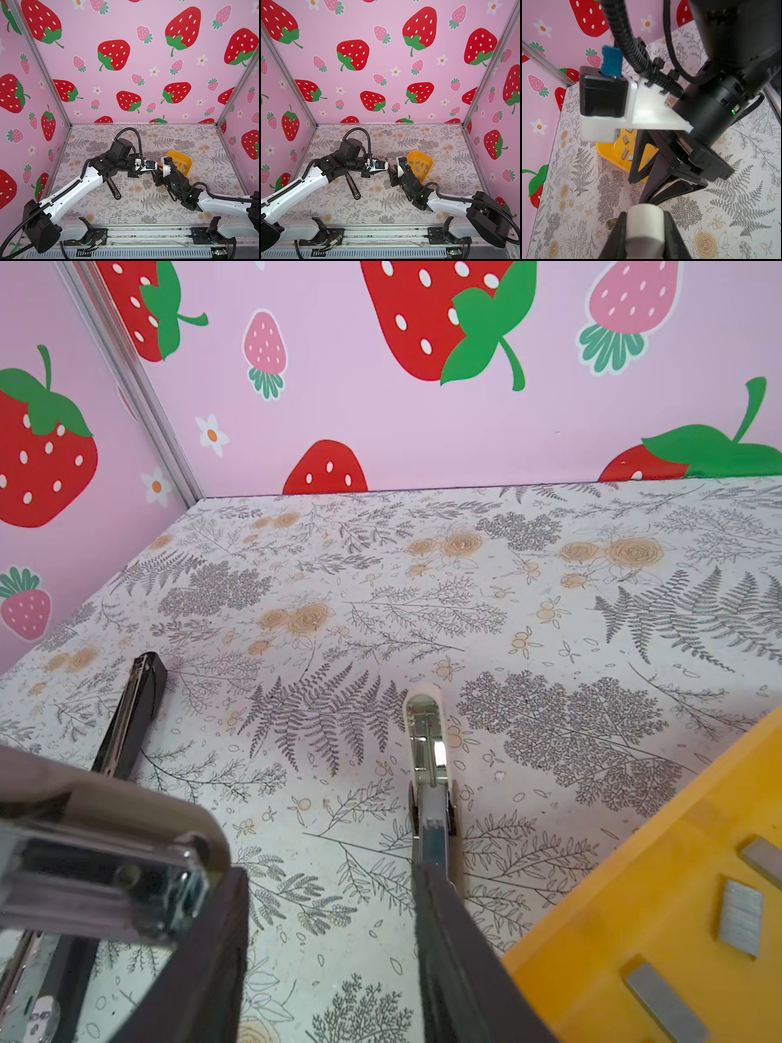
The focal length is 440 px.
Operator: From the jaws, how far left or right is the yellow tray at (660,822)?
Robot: Right by 5.1 inches.
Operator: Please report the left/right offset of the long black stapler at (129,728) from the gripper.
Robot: Left by 6.5 inches.
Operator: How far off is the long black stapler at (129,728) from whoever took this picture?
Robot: 14.4 inches.
